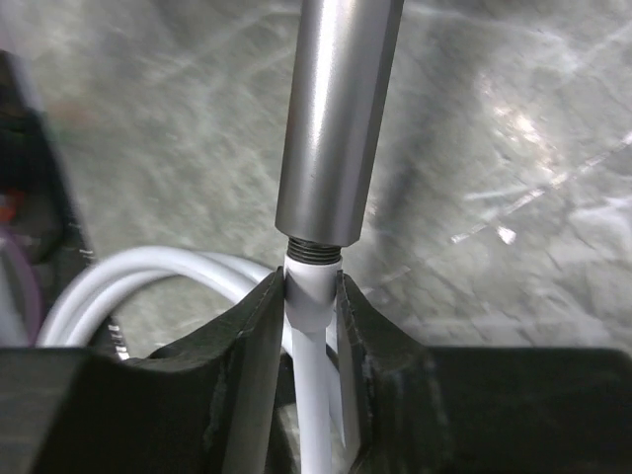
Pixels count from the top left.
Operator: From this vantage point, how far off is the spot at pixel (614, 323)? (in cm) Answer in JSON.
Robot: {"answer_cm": 14.3}
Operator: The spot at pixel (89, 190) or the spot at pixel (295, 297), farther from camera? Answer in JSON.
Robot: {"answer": "spot at pixel (89, 190)"}
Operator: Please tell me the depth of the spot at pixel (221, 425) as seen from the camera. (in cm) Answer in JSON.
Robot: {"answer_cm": 6.2}
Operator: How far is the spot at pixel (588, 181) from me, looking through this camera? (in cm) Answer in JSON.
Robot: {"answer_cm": 14.7}
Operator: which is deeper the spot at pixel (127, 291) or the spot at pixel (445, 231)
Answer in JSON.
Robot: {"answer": "spot at pixel (127, 291)"}
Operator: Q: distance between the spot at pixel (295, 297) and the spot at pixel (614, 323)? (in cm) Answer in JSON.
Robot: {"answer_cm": 11.9}
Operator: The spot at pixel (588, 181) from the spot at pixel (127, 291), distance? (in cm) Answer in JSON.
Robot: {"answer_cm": 27.4}
